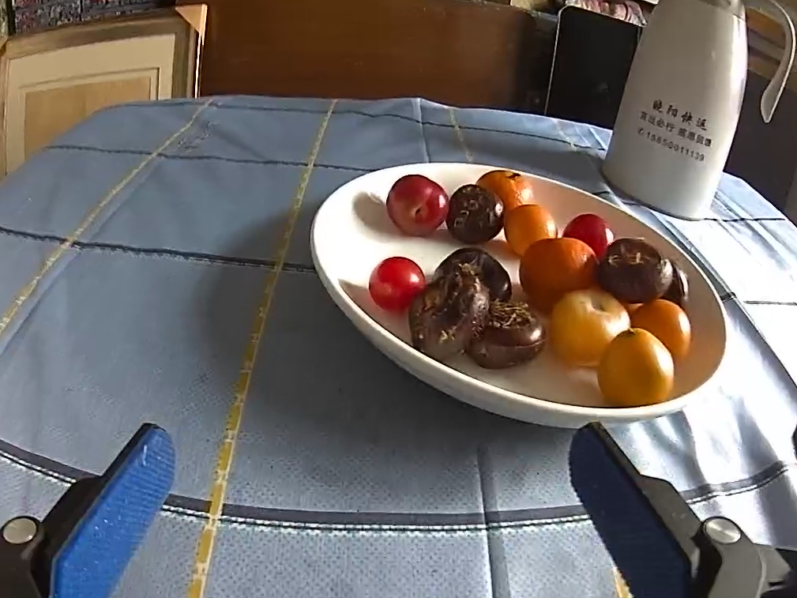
Prompt: Say the white thermos jug is blown leftward. Does it drift toward the edge or the middle of the image?
Response: the middle

Prompt: Suppose the lens faces south horizontally: is the white thermos jug more to the west or east of the image centre?
Response: west

Prompt: Trimming the image from the top edge downward, which of the white thermos jug or the red apple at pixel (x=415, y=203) stays visible longer?
Response: the red apple

